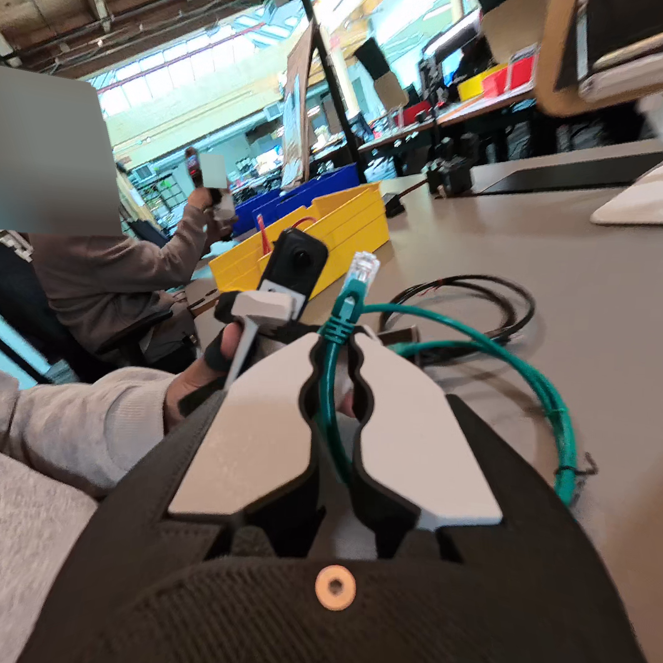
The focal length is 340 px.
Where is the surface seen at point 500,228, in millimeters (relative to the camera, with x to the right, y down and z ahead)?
(247, -147, 495)

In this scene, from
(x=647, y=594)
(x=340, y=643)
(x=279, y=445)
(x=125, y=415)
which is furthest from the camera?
(x=125, y=415)

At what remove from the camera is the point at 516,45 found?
5.681ft

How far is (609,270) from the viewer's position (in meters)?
0.32

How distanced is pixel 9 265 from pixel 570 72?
147.4 cm

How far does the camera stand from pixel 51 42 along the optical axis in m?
4.40

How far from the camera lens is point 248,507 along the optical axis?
0.207 feet

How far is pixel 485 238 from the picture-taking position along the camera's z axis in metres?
0.49

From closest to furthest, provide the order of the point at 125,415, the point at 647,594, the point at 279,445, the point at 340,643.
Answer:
the point at 340,643
the point at 279,445
the point at 647,594
the point at 125,415

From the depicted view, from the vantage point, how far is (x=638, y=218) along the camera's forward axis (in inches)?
14.25

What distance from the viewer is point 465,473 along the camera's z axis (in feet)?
0.23

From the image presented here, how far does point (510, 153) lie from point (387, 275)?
2.62m

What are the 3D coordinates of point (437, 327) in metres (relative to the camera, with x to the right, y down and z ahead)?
(0.113, -0.003, 0.354)

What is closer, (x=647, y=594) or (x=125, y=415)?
(x=647, y=594)

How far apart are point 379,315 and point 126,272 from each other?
2.923ft

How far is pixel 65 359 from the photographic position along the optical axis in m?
1.09

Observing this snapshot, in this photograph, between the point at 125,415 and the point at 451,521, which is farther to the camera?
the point at 125,415

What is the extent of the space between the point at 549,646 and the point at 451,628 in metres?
0.01

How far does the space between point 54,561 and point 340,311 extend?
0.860 ft

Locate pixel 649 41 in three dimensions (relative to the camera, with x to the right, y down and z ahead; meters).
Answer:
(0.261, -0.235, 0.288)

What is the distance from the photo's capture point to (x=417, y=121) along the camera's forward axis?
2.70 metres

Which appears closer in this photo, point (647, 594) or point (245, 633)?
point (245, 633)

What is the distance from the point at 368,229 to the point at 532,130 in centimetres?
203.6
